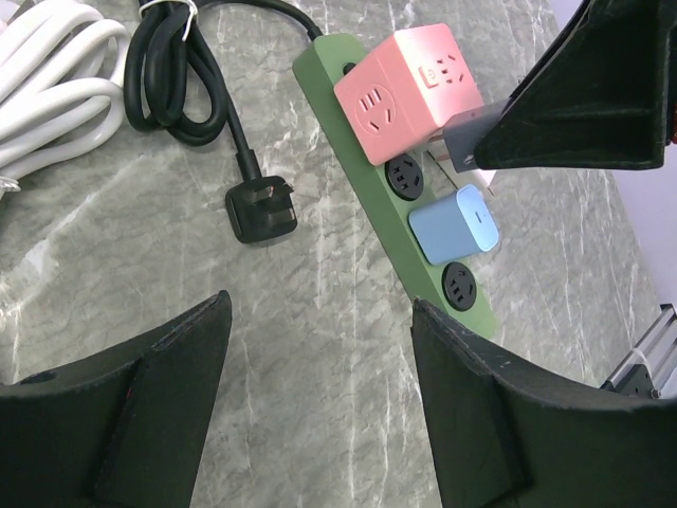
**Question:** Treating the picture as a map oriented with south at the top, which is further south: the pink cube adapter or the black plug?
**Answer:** the pink cube adapter

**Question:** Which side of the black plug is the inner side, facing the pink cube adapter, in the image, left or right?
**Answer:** right

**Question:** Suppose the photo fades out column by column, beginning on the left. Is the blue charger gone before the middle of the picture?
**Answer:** no

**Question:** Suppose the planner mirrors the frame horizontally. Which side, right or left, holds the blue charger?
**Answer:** left

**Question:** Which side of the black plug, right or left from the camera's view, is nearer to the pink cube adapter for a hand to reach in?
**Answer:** right

